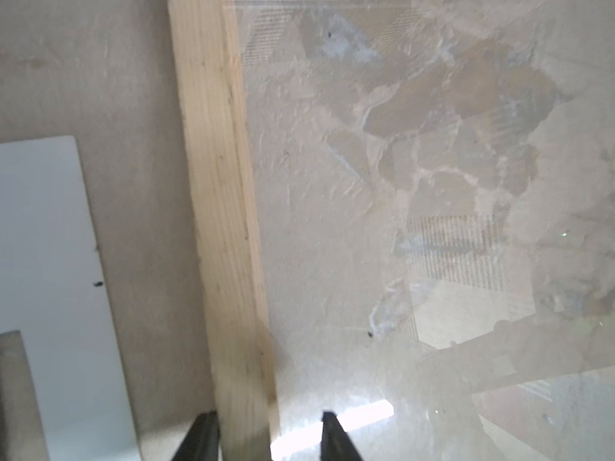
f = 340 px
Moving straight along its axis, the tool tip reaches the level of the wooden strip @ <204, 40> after 5 cm.
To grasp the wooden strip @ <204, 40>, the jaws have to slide left.
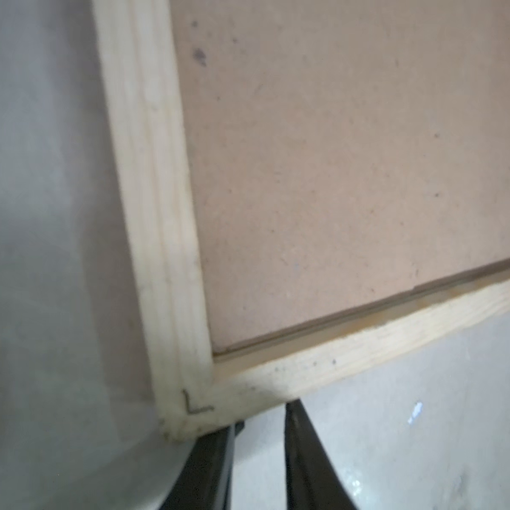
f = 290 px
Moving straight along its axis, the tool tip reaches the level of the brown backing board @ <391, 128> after 5 cm.
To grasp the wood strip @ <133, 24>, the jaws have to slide left.
